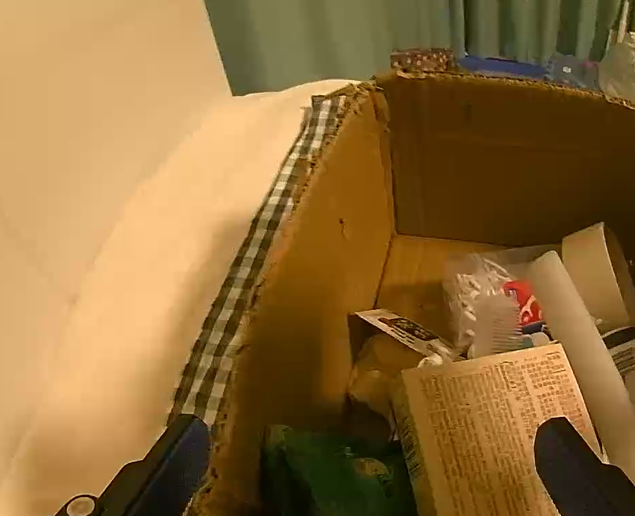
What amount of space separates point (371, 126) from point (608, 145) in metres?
0.150

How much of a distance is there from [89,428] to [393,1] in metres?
1.402

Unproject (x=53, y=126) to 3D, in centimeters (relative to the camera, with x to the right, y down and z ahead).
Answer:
(-24.9, -12.6, 32.3)

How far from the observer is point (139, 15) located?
1.205 ft

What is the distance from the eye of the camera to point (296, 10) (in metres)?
0.712

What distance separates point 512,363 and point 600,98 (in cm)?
16.5

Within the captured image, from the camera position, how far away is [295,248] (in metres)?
0.175

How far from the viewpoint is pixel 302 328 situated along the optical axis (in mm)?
184

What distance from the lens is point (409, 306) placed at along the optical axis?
0.293m

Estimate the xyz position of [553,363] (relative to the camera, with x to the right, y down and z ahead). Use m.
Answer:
(0.095, 0.042, 0.147)

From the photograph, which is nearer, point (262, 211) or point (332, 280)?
point (332, 280)

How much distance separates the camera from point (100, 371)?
1.117ft

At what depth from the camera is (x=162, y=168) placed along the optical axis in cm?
47.4

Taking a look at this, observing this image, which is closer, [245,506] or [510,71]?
[245,506]

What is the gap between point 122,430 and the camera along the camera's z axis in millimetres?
299

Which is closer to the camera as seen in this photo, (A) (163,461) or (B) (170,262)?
(A) (163,461)

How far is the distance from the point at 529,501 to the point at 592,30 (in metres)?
2.036
